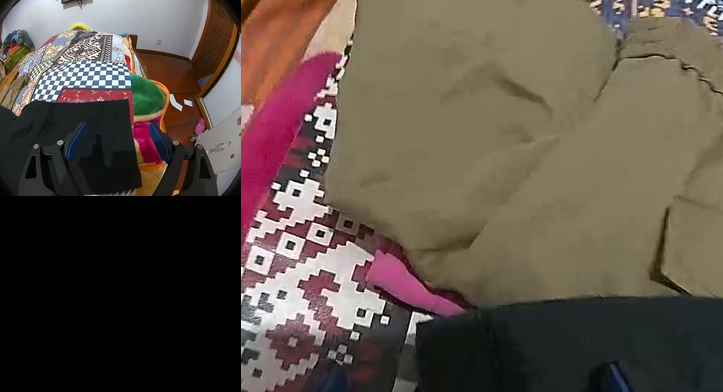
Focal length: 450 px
- what is distance of point (558,289) to the camera
Give it in centimeters. Leave out the unit.
= 14.6
- From where this photo was taken, how far away is point (516,200) (centimeters)? Leave out the unit.
= 15.5
- What's the 3D distance point (355,159) to point (516,200) (centimeters)? Leave out the unit.
= 6.0
- Please tell me the depth of point (355,159) as seen from the camera. Give it in centimeters. Leave out the unit.
= 15.9
